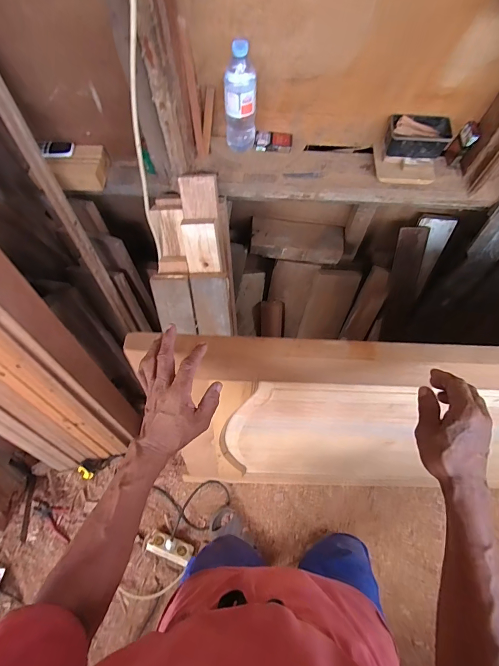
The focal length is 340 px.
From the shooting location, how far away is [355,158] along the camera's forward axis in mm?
925

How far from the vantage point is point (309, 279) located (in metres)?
1.235

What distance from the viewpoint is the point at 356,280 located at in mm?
1224

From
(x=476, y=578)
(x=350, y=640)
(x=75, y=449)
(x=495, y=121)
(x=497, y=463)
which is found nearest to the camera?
(x=476, y=578)

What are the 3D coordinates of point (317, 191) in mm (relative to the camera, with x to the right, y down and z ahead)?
(180, -378, 918)

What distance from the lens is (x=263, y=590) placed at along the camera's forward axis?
47.6 centimetres

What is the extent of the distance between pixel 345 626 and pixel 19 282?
863mm

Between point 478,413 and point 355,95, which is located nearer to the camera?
point 478,413

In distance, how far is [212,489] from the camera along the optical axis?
4.173ft

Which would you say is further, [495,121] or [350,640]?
[495,121]

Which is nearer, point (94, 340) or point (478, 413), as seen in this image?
point (478, 413)

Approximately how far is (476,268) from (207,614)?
1.148 meters

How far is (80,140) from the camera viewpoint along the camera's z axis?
91.0cm

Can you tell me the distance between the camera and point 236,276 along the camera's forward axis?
1230 mm

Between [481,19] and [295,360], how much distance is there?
0.744m

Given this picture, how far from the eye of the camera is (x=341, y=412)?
2.602ft

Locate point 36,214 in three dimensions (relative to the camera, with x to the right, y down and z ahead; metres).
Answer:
(-0.652, -0.363, 1.055)

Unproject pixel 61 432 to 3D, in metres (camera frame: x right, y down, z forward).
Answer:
(-0.640, 0.339, 1.172)

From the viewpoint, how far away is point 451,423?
0.411 meters

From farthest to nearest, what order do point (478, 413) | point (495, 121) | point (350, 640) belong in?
point (495, 121) → point (350, 640) → point (478, 413)

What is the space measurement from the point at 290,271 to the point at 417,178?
47.7cm

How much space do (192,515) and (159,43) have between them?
4.417 feet

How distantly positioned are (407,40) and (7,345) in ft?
3.605
